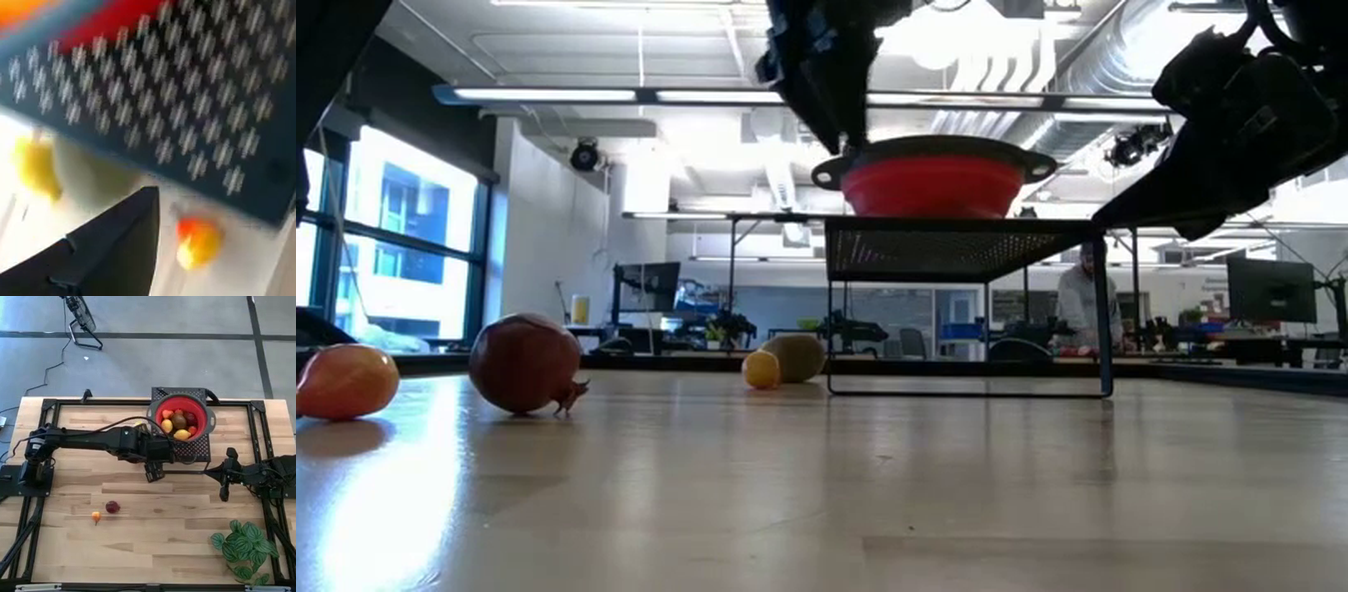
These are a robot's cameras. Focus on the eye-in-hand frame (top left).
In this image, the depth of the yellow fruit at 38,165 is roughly 32.7cm.
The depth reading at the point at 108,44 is 18.7cm.
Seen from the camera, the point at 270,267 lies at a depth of 28.2cm.
